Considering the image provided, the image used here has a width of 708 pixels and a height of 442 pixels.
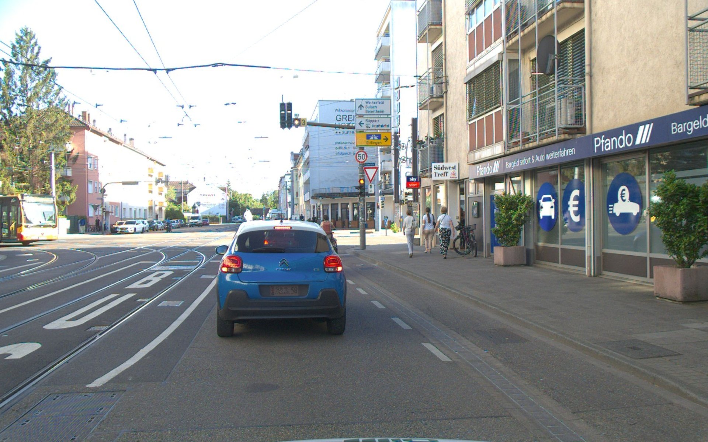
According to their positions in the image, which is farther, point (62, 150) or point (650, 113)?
point (62, 150)

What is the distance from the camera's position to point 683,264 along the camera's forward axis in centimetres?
957

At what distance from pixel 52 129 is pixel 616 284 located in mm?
61635

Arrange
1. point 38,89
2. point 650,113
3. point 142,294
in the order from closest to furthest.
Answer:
point 650,113, point 142,294, point 38,89

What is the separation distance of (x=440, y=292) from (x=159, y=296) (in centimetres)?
564

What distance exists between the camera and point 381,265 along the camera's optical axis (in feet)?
63.5

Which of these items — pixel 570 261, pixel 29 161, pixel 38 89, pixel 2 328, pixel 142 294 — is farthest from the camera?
pixel 29 161

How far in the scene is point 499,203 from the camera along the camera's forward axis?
1636 centimetres

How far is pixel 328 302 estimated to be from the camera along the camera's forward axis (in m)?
7.40

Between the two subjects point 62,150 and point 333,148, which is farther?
point 333,148

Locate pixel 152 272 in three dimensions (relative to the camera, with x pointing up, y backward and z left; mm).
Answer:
(-1480, -16904, 5897)

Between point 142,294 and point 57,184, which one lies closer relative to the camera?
point 142,294

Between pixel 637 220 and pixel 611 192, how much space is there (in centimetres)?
103

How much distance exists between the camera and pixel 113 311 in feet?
32.1

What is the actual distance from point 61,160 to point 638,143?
208ft

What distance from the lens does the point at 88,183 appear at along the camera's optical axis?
234ft

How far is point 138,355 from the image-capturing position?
6652 millimetres

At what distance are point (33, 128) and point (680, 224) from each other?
62.7 m

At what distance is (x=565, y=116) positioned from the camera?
13.4m

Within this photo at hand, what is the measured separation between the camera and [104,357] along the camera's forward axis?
6.58 meters

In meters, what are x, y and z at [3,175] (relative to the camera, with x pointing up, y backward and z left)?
(4.02, -59.52, 35.60)

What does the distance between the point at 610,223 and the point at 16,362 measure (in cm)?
1131

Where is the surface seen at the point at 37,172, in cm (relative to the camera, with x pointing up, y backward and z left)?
(442, -6151, 3332)
